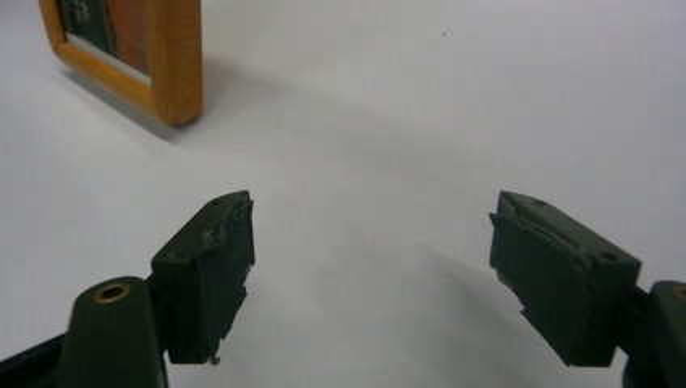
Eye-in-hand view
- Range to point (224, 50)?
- I'd say 0.216 m.
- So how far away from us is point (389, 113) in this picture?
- I'd estimate 0.170 m.
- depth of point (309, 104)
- That's 0.179 m.
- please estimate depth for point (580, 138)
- The depth is 0.151 m.
